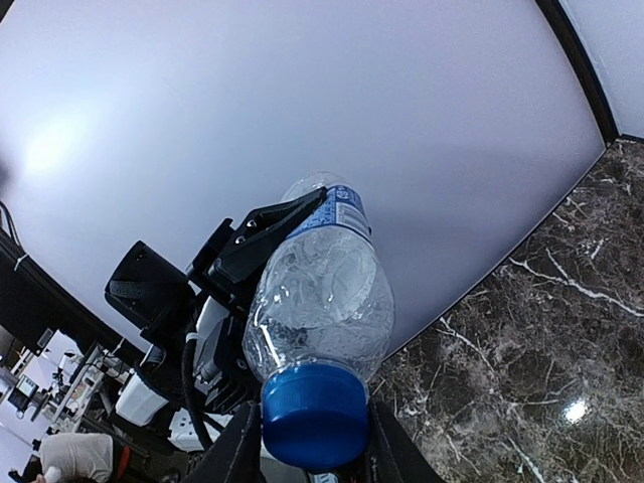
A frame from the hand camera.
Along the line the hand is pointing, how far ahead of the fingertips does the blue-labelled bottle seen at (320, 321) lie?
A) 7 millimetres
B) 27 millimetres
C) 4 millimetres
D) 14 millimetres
B)
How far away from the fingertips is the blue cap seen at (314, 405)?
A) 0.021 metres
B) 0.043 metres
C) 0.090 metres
A)
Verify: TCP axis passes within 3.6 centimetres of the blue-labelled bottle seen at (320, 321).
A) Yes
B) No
A)
